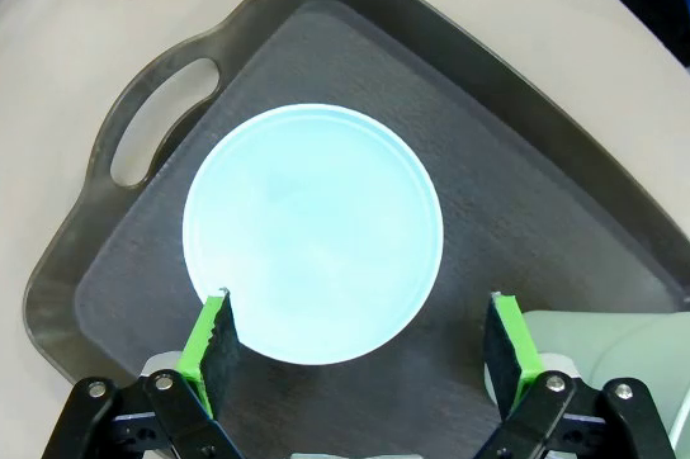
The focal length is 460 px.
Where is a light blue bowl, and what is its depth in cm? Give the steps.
Pixel: (313, 217)
Opposite edges: (224, 137), (402, 327)
Size in pixels = √((402 - 224)² + (327 - 137)²) = 260 px
Physical size ≈ 11.2 cm
Distance = focal length · physical size / size in pixels = 460 · 11.2 / 260 = 19.8 cm
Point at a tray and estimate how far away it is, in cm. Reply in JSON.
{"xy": [549, 226], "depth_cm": 26.6}
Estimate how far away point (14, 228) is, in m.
0.225
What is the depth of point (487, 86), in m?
0.264
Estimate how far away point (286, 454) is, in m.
0.225
